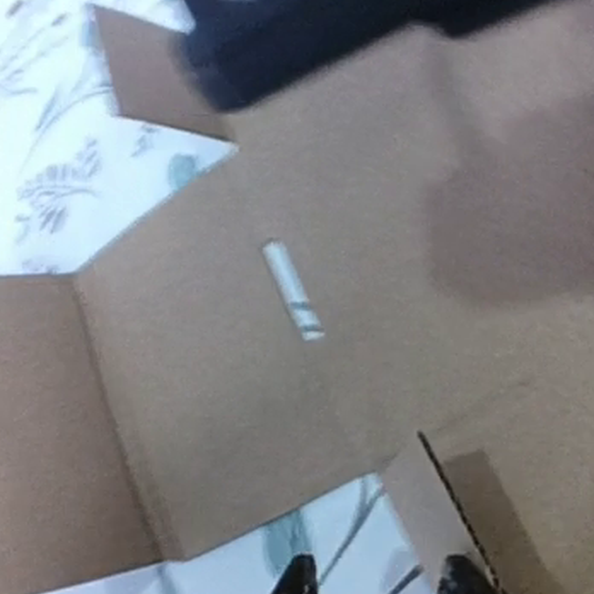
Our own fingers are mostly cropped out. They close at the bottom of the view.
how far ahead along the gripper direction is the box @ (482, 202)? I'd say 7.0 centimetres.
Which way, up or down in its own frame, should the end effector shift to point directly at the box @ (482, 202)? Move the gripper up.
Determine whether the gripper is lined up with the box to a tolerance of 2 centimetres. No.
